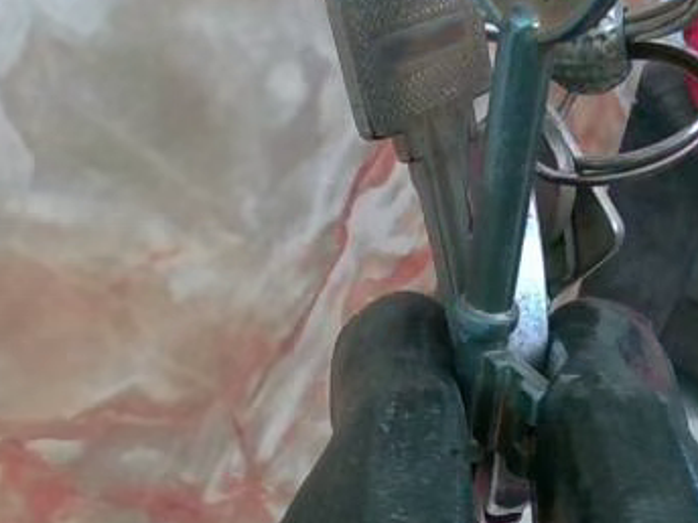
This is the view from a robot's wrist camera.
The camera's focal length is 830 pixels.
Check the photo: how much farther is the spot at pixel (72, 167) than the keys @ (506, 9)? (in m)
0.254 metres
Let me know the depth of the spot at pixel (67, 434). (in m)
0.397 metres
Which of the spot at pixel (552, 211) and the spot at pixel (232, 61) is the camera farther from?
The spot at pixel (232, 61)
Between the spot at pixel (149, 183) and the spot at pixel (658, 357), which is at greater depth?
The spot at pixel (149, 183)
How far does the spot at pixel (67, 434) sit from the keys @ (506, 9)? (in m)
0.363 metres
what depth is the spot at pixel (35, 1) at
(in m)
0.299 metres
